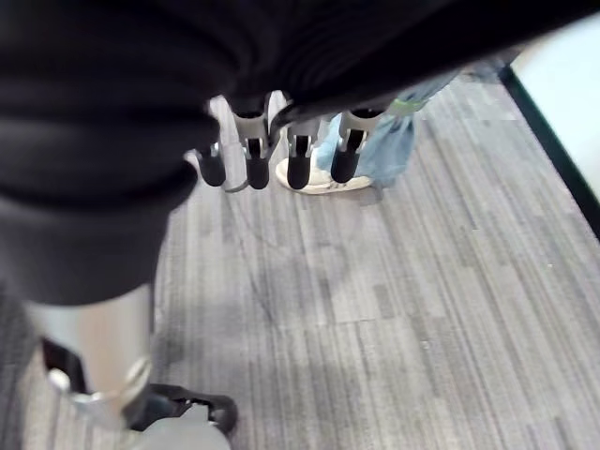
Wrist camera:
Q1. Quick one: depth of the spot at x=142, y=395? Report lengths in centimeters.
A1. 10.3 centimeters

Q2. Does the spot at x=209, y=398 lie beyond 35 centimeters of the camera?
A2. yep

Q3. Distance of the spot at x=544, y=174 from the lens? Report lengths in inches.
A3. 32.8 inches

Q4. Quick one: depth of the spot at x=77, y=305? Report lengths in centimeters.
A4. 6.4 centimeters

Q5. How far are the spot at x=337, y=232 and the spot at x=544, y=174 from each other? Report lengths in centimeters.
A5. 65.4 centimeters

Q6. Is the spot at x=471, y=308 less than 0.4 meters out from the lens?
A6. nope

